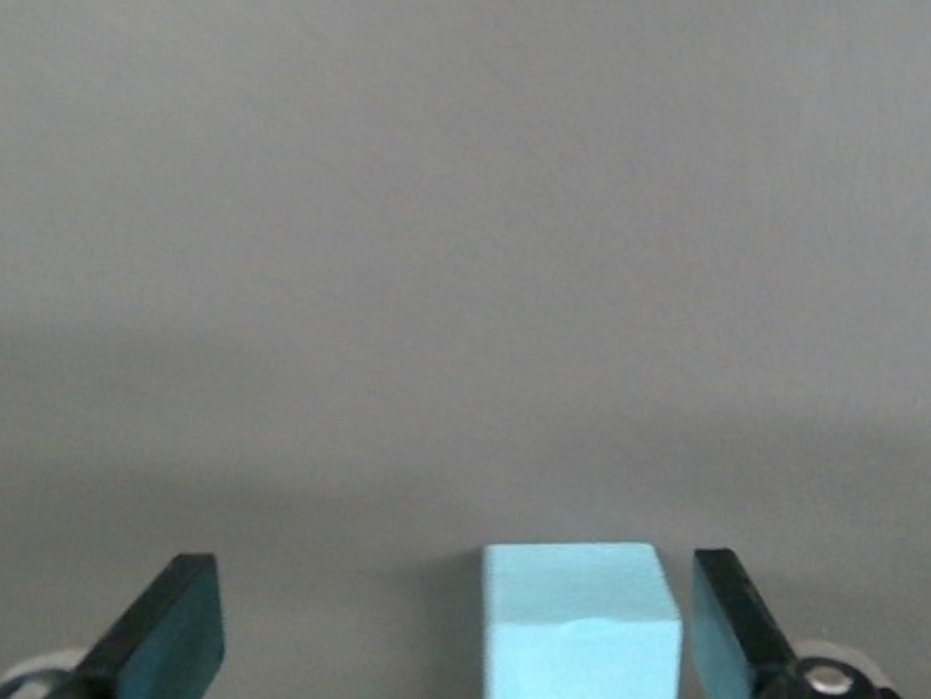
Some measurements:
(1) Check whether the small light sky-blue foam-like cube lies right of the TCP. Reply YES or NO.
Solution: YES.
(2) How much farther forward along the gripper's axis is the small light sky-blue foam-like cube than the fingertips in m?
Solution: 0.087 metres along the approach axis.
